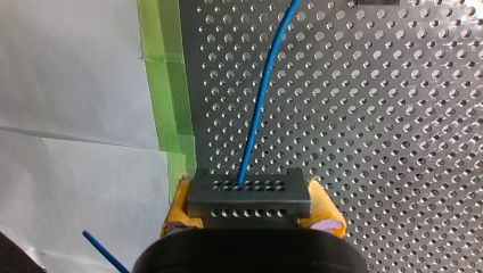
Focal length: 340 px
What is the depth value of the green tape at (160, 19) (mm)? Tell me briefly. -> Somewhere near 391 mm.
